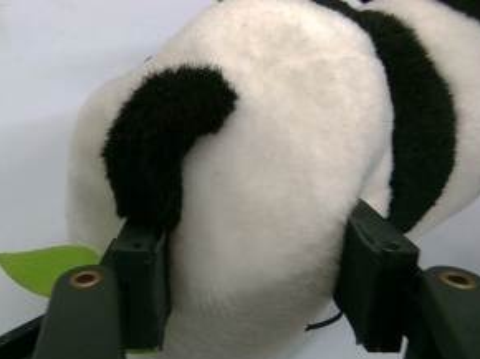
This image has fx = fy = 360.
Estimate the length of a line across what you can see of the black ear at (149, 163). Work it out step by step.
Actual span ≈ 4.4 cm
Edges: (122, 217), (197, 68)
Span in the image = sqrt((197 - 122)^2 + (217 - 68)^2) = 167 px
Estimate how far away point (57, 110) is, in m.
0.23
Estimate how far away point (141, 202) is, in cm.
8.9
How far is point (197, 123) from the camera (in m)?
0.09
